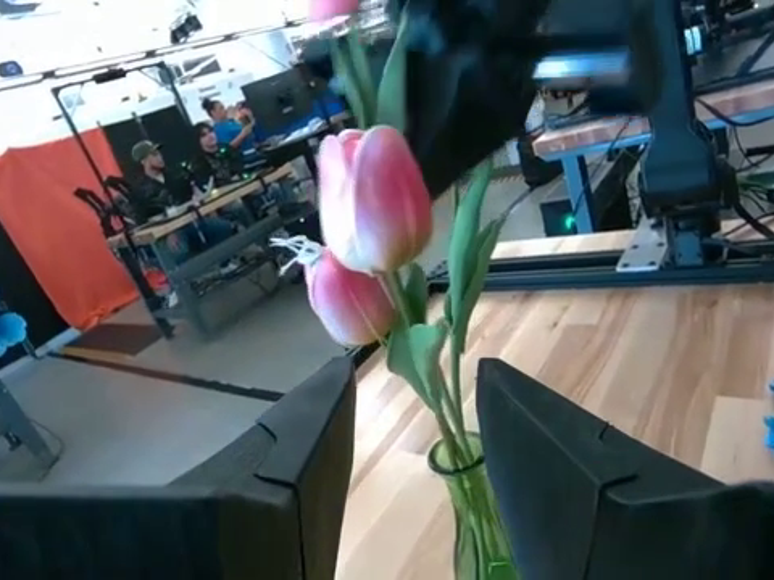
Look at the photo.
Checking alignment: is the blossom @ x=376, y=200 within 0.012 m of the gripper's pointing line? (Y/N)
Answer: N
Measured from the camera, is the blossom @ x=376, y=200 closer or farther than the green vase @ x=479, y=540?
Answer: closer
Horizontally, is the green vase @ x=479, y=540 on the left of the gripper? (Y/N)
Answer: N
Considering only the image's vertical axis, to reach the blossom @ x=376, y=200, which way does the green vase @ x=479, y=540 need to move?
Answer: up
